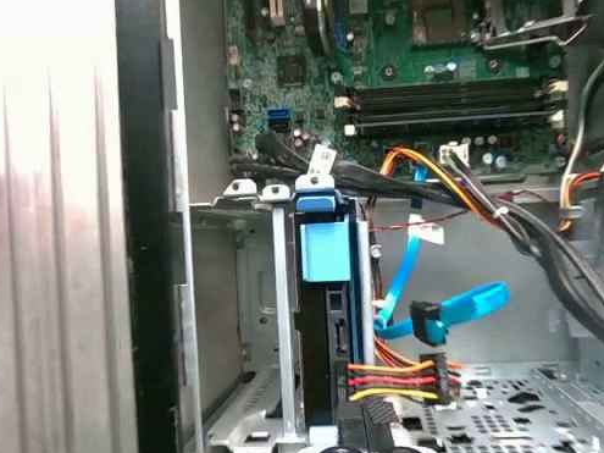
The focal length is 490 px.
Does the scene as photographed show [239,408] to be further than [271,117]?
No

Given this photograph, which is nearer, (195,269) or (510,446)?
(510,446)

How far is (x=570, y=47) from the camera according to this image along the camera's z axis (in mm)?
344

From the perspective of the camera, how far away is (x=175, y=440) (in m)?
0.208

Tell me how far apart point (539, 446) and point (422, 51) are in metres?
0.267

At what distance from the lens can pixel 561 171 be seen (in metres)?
0.336

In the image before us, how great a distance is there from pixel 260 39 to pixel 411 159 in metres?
0.150

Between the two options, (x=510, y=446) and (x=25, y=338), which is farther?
(x=25, y=338)

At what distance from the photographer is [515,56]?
0.340 m

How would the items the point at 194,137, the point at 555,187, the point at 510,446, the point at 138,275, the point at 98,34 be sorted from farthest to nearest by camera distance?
the point at 98,34
the point at 555,187
the point at 194,137
the point at 510,446
the point at 138,275

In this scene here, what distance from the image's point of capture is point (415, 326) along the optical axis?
24.3cm

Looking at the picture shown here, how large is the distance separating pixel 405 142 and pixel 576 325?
16.7cm

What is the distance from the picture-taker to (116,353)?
39.9 cm

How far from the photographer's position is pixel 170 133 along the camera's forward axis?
0.215m

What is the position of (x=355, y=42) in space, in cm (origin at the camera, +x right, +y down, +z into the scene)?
(4.0, -13.5, 35.6)

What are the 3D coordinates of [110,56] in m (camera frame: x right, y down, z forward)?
(-0.155, -0.138, 0.405)

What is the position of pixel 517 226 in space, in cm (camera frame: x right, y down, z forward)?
(13.0, 0.0, 28.3)

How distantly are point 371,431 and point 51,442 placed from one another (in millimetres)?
371

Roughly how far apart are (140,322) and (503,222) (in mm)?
207

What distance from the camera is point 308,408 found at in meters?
0.221

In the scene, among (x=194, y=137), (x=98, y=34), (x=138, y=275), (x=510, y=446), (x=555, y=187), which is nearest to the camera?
(x=138, y=275)

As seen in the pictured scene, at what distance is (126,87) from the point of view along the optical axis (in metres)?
0.212

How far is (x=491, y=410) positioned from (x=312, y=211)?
0.181 metres
